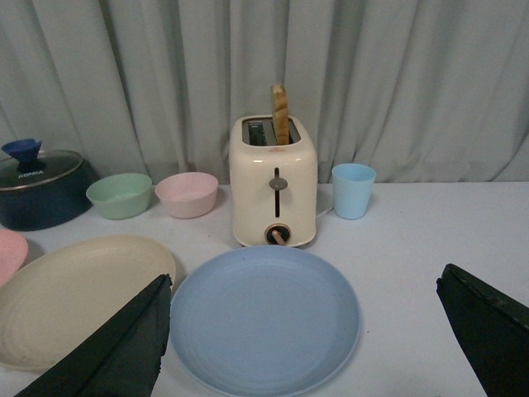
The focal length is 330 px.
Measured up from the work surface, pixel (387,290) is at 0.0 cm.
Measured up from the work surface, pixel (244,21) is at 32.2 cm.
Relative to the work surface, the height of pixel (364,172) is 7.3 cm.
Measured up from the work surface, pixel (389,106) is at 17.6 cm.
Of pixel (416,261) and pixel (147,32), pixel (147,32) is higher.
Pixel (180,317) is 1.7 cm above the work surface.
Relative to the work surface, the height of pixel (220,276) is 1.6 cm.
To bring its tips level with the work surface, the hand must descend 26.7 cm.
